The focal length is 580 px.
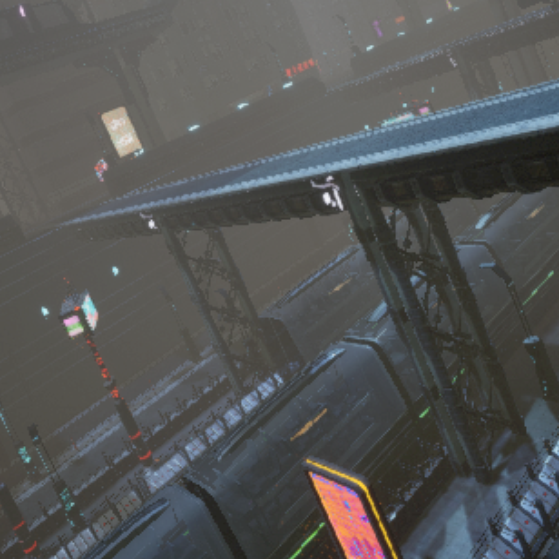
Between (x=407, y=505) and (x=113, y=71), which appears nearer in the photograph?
(x=407, y=505)

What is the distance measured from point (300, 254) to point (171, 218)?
25576 mm

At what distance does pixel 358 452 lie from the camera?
23.4 m

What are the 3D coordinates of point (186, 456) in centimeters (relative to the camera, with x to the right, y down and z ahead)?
(-458, 810, 2890)

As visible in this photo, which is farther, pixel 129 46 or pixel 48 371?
pixel 129 46

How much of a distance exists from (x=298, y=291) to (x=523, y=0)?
25340mm

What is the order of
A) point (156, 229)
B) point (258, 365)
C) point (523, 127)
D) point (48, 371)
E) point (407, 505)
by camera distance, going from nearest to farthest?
point (523, 127) → point (407, 505) → point (156, 229) → point (258, 365) → point (48, 371)

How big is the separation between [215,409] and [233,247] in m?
17.3

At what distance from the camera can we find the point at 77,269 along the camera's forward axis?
39523 millimetres

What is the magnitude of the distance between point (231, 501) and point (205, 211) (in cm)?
1124

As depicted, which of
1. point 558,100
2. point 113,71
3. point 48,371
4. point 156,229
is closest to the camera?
point 558,100

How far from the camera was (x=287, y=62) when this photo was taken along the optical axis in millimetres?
63847

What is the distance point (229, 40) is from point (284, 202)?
44830 mm

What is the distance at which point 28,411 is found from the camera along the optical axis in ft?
125

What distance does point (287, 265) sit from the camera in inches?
2029

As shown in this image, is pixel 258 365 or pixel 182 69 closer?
pixel 258 365

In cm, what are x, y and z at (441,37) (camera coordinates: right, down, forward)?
(1863, -2815, 6590)

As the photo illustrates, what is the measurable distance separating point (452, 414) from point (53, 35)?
35442 millimetres

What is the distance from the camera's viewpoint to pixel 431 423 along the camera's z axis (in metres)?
24.2

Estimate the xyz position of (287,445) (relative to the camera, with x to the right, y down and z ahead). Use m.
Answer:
(0.13, 5.32, 20.71)

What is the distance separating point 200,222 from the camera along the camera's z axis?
26.4 m

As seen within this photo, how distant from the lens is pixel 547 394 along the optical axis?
24.4 meters

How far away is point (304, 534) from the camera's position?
797 inches
